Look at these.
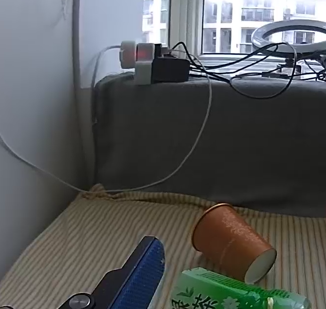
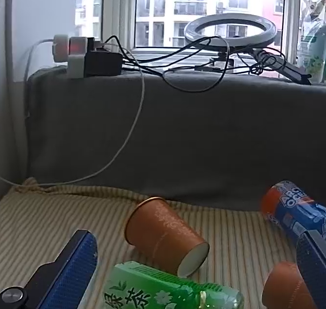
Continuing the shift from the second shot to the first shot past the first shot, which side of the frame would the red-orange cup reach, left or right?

right

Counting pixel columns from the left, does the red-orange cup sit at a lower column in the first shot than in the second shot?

no

